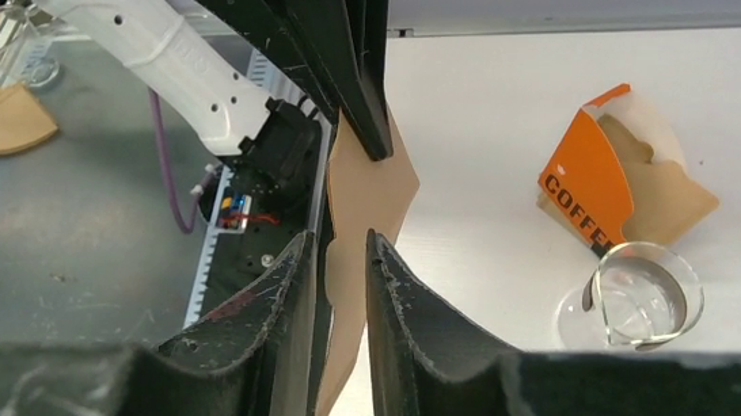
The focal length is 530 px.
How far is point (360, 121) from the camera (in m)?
0.191
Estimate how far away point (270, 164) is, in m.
0.492
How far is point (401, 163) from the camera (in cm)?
22.7
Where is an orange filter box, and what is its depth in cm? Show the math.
Pixel: (615, 182)
Edge pixels: (571, 124), (667, 244)
Size in the image = sqrt((667 - 571)^2 + (244 - 124)^2) = 154 px
Physical size: about 14.0 cm
Depth = focal length * physical size / size in the image = 530 * 14.0 / 154 = 48.2 cm
